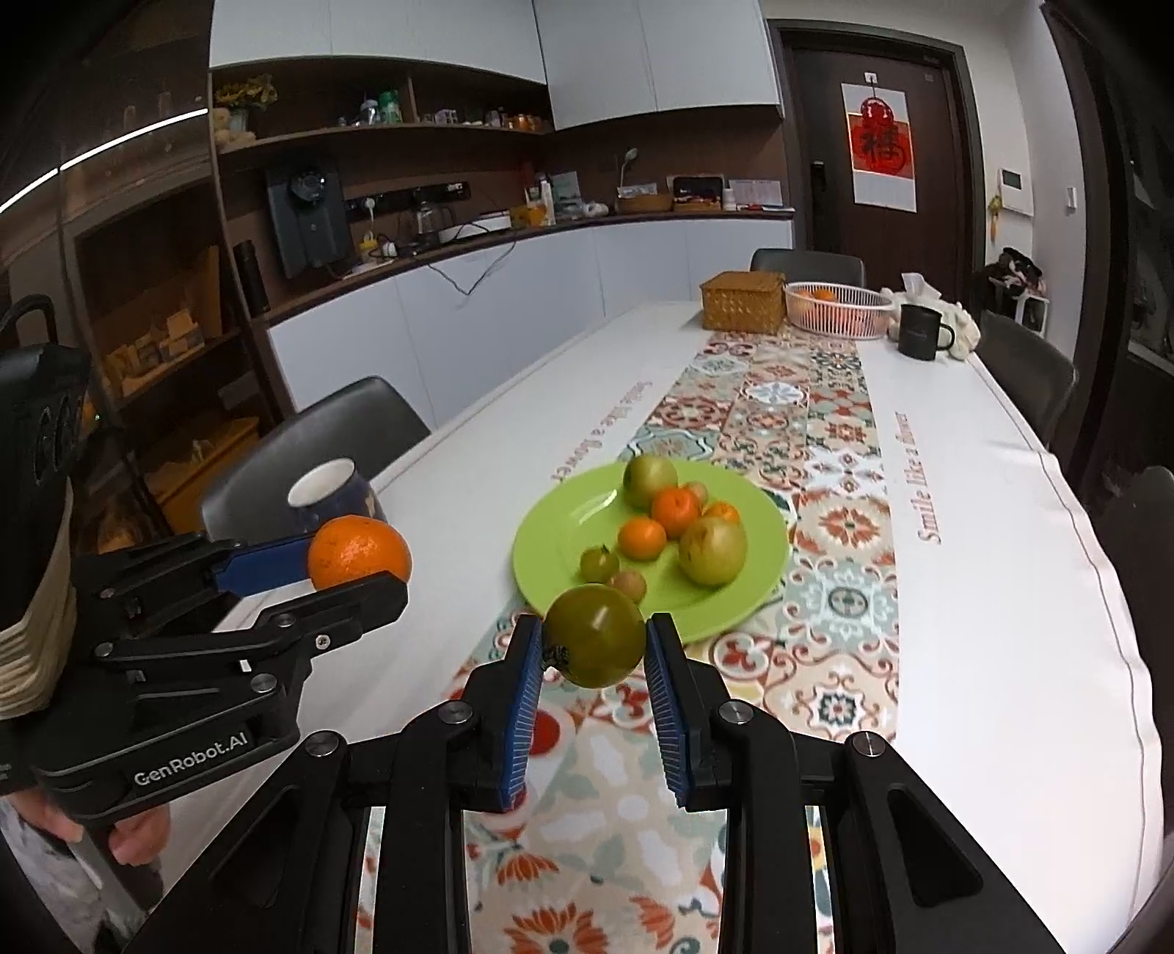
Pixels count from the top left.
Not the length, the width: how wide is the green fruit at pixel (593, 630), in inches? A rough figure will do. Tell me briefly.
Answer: Around 1 in, I'd say.
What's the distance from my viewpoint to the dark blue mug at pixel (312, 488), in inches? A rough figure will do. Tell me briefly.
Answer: 15 in.
